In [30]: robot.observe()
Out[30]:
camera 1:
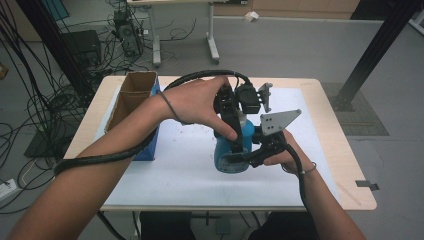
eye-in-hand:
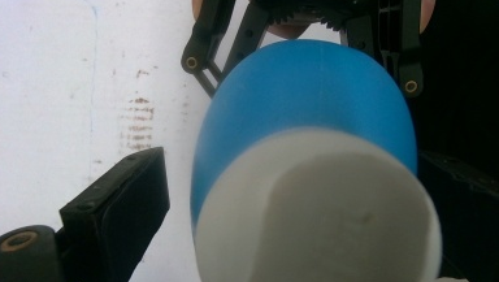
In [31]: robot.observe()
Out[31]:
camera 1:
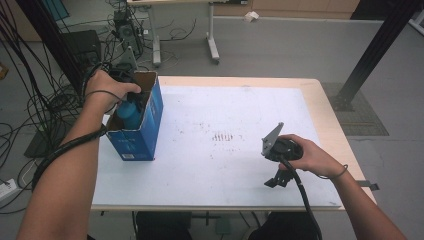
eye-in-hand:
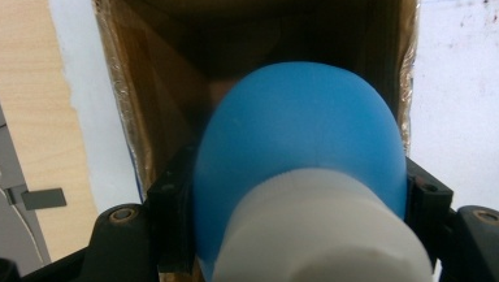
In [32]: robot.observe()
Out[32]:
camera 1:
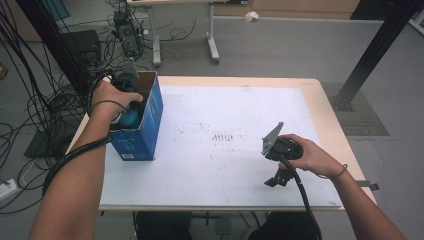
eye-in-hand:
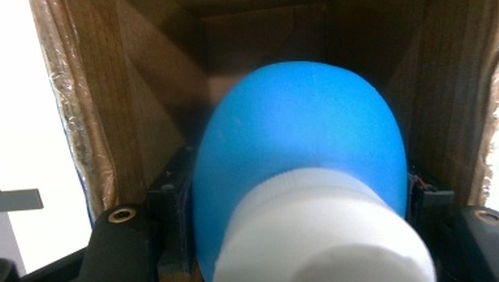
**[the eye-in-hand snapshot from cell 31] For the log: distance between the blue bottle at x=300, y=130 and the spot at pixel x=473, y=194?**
30 cm

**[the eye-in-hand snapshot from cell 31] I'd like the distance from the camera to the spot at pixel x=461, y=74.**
25 cm

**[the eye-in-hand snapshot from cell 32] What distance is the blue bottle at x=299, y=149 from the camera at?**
7 cm

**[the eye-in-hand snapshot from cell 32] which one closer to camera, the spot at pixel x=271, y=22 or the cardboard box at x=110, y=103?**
the cardboard box at x=110, y=103

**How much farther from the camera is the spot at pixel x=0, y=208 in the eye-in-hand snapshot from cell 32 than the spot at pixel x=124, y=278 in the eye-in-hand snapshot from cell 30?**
21 cm

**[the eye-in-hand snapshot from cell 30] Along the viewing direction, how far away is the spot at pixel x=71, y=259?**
6 cm

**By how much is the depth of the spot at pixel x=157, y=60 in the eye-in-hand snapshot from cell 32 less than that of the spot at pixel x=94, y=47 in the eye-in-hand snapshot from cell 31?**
14 cm

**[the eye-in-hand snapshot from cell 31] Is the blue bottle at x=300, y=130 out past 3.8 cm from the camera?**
yes

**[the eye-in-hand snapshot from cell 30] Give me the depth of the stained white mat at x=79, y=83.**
35 cm

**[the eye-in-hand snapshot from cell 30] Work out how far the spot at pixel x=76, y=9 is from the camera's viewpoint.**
34 cm

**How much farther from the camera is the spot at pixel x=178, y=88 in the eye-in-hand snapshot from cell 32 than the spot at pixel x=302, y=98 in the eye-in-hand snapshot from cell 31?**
7 cm

